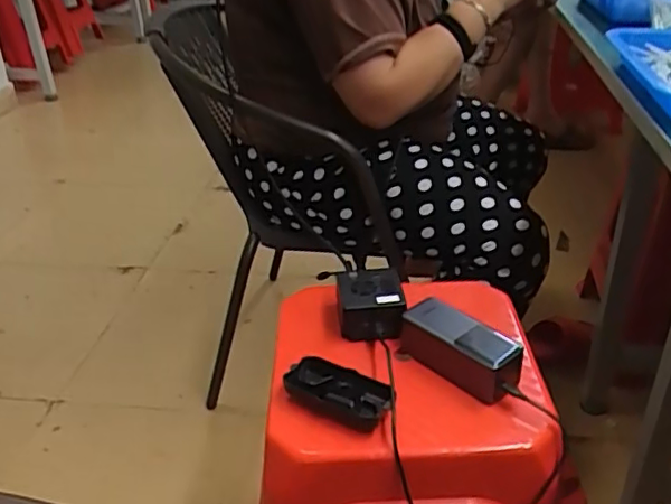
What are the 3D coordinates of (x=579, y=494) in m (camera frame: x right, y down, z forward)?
(0.420, 0.417, 1.119)

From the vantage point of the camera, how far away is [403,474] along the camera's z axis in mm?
632

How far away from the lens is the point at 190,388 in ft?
4.628

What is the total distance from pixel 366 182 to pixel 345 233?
0.334 feet

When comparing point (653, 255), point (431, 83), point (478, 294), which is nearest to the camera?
point (478, 294)

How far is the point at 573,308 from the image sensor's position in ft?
5.778

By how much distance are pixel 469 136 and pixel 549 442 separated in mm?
828

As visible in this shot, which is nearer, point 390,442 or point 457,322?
point 390,442

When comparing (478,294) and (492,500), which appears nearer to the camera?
(492,500)

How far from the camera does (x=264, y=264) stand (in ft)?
6.350

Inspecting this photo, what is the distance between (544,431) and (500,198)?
0.485 m

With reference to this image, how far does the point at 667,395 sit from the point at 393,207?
1.586 feet

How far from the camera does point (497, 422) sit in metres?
0.655

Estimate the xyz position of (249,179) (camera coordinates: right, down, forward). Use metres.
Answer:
(-0.156, -0.132, 1.225)

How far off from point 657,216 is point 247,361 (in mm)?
1015

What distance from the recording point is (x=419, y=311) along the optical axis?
28.88 inches

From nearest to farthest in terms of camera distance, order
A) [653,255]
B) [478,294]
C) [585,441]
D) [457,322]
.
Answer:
[457,322] → [478,294] → [653,255] → [585,441]

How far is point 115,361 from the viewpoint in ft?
4.935

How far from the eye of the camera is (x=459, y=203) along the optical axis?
104.5 cm

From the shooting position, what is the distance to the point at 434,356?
721mm

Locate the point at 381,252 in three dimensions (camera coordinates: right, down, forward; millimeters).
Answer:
(81, 1, 1150)

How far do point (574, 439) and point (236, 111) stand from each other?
91.6 centimetres

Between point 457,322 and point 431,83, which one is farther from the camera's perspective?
point 431,83
